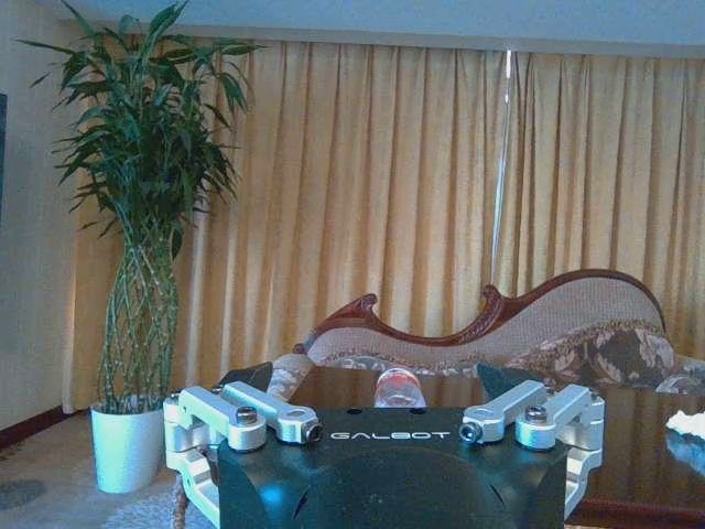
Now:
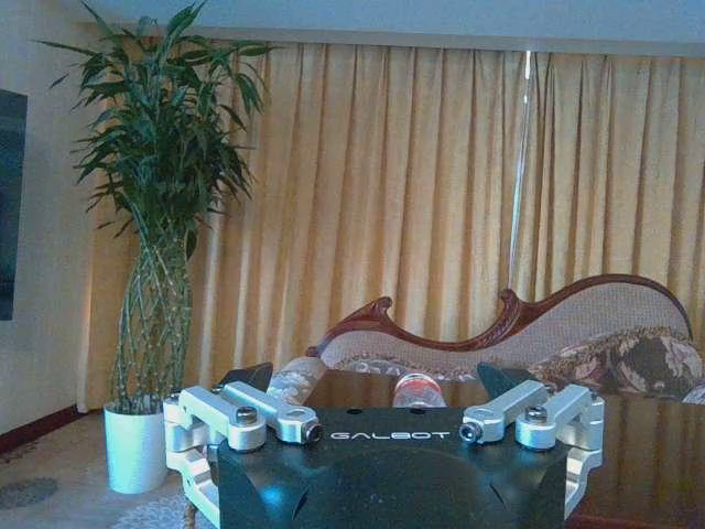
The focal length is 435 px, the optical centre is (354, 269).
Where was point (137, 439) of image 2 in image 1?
[124, 439]
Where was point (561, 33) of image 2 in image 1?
[540, 34]
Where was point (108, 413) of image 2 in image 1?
[95, 414]
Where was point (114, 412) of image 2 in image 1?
[101, 412]
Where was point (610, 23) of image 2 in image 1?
[587, 25]
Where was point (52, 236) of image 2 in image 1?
[34, 236]
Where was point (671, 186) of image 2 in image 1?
[646, 183]
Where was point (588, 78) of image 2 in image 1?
[567, 78]
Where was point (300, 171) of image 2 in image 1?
[285, 170]
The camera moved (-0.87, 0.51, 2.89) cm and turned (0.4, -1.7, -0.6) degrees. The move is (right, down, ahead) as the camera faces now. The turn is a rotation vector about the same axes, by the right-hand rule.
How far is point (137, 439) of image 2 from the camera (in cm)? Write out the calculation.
Same point in image 1: (124, 439)
Lens distortion: small
Without the rotation = (124, 439) rotated by (-0.4, 1.7, 0.6) degrees = (138, 438)
Parallax in x = 138 − 137 = 1 px, too small to triangulate
Depth ≈ 180.7 cm
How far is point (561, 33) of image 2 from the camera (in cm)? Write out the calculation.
Same point in image 1: (540, 34)
Lens distortion: small
Without the rotation = (540, 34) rotated by (-0.4, 1.7, 0.6) degrees = (557, 37)
Parallax in x = 557 − 561 = -4 px, too small to triangulate
Depth ≈ 227.1 cm
